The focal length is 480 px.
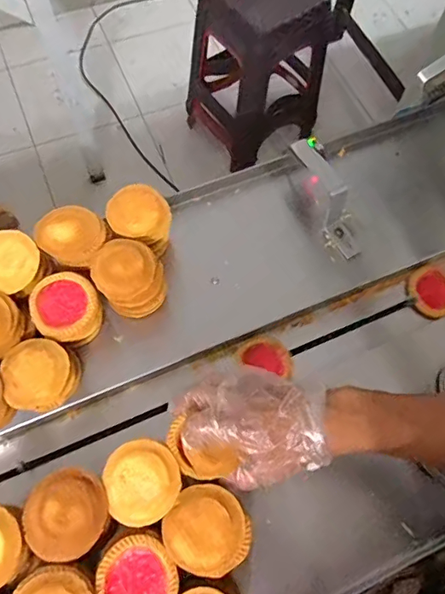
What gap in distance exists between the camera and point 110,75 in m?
1.775

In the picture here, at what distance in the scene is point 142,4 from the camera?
1.885m

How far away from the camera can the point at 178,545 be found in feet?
1.405

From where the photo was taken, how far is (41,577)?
41.6cm

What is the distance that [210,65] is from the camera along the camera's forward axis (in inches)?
58.64

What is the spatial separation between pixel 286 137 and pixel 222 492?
146.5cm

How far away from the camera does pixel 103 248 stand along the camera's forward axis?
0.541 metres

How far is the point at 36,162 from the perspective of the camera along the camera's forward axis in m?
1.577

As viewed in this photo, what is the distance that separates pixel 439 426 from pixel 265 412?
141 millimetres

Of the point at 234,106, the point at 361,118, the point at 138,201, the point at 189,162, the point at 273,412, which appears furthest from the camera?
the point at 361,118

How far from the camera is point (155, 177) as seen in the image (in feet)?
5.359

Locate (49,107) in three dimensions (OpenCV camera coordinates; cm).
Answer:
(-64.3, -70.4, 179.0)

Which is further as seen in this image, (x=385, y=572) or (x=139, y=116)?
(x=139, y=116)

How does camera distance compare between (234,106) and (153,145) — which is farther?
(153,145)

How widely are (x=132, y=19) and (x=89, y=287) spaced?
171.6cm

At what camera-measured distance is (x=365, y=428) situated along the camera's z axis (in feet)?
1.337

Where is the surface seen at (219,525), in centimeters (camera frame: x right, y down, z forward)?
(-0.3, 20.2, 43.2)

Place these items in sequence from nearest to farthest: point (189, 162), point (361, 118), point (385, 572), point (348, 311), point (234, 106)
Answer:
1. point (385, 572)
2. point (348, 311)
3. point (234, 106)
4. point (189, 162)
5. point (361, 118)

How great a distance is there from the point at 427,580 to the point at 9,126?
1.727m

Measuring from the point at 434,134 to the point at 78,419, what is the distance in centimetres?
71.3

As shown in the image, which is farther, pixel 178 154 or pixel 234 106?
pixel 178 154

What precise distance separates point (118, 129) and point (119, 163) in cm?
13.1

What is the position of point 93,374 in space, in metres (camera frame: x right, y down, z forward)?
(-0.162, 0.096, 0.609)
